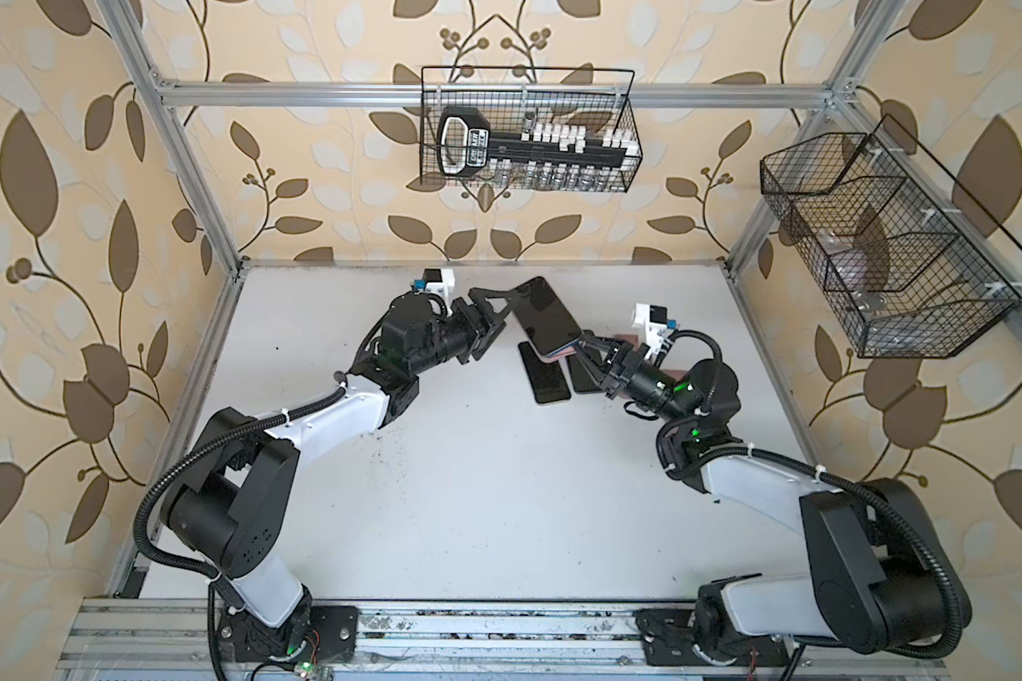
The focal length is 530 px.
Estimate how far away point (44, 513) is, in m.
0.707
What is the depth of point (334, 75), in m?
0.929
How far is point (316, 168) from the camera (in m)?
1.066
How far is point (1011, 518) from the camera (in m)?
0.648
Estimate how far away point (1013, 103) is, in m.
0.644
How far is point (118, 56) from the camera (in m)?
0.871
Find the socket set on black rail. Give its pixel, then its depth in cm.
(544, 151), 83.8 cm
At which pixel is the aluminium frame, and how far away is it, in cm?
(527, 650), 74.4 cm
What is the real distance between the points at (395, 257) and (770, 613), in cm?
95.1
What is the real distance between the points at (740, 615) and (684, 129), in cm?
80.1
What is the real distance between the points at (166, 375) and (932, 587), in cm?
107.2
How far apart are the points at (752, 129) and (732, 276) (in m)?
0.371
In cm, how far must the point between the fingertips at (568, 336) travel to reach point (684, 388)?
18.4
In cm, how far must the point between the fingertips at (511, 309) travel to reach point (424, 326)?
19.4
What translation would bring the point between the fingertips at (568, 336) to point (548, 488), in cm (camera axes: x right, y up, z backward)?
-0.9, -26.2, -11.6
